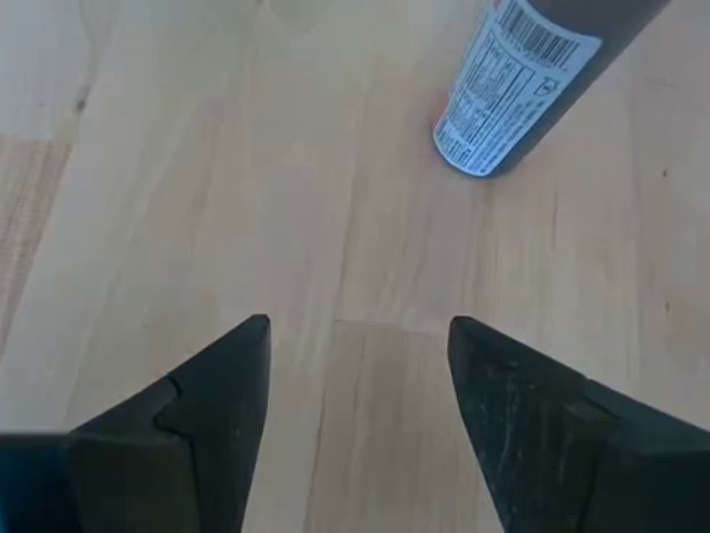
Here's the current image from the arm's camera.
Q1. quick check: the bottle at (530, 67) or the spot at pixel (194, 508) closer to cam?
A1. The spot at pixel (194, 508)

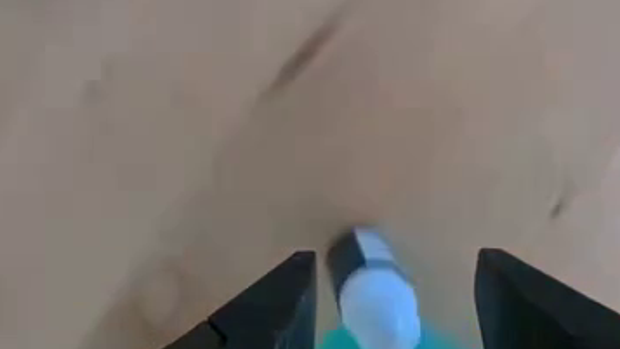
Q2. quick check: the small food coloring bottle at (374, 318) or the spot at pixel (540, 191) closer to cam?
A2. The small food coloring bottle at (374, 318)

